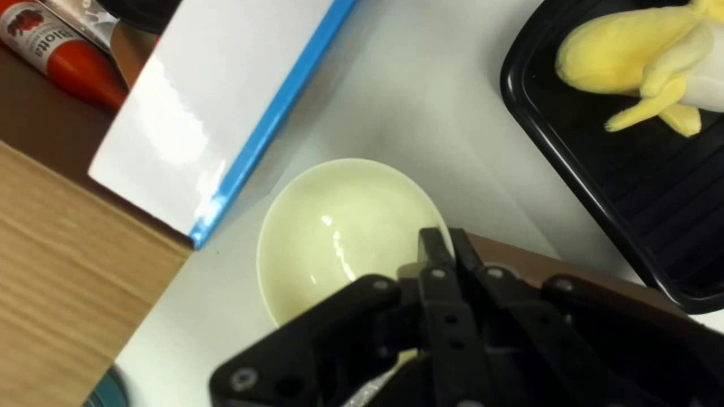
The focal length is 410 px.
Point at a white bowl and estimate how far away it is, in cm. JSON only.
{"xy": [348, 215], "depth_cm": 18.8}
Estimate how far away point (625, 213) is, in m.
0.316
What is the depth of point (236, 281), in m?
0.331
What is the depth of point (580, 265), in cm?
31.8
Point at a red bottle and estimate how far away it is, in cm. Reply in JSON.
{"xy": [36, 34], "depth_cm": 23.5}
